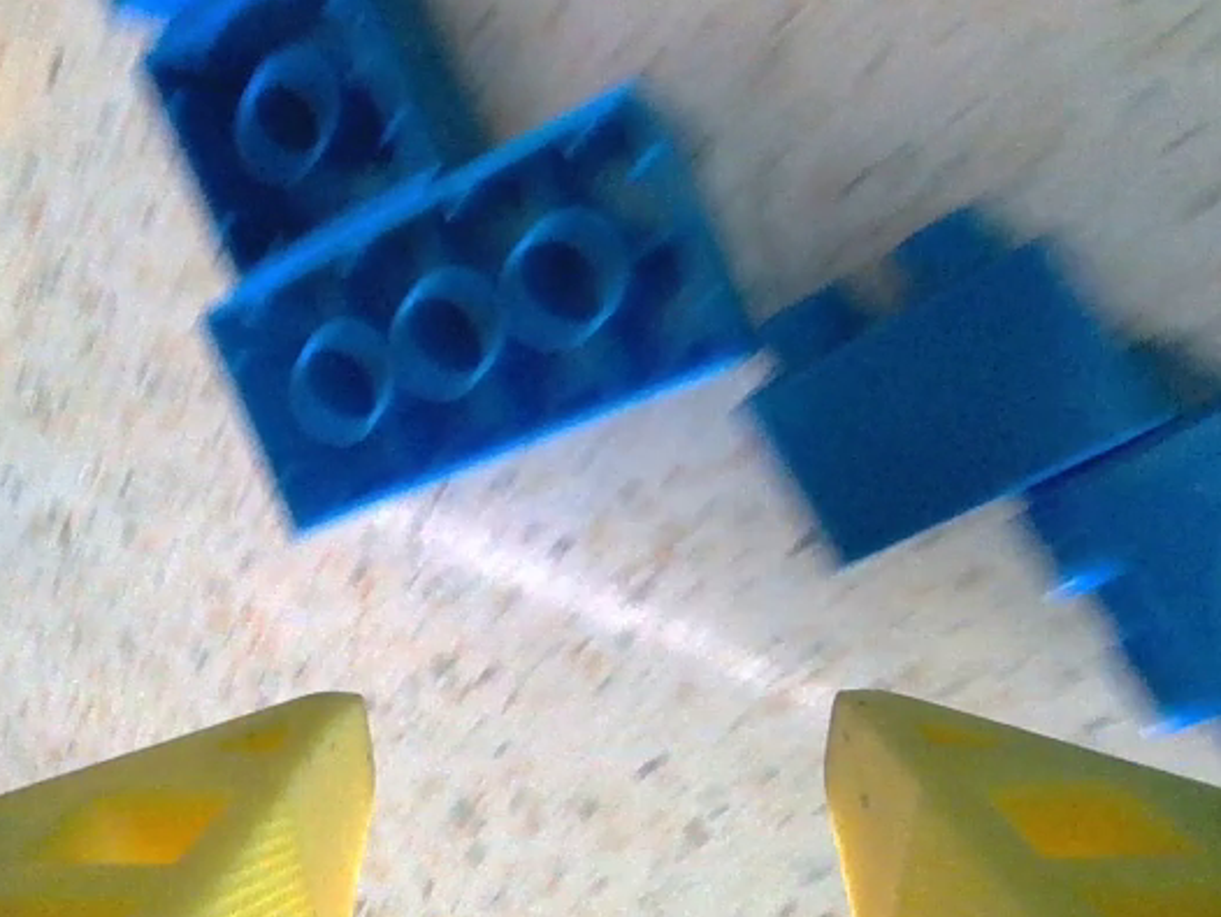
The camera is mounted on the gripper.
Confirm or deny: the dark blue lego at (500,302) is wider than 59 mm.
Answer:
No
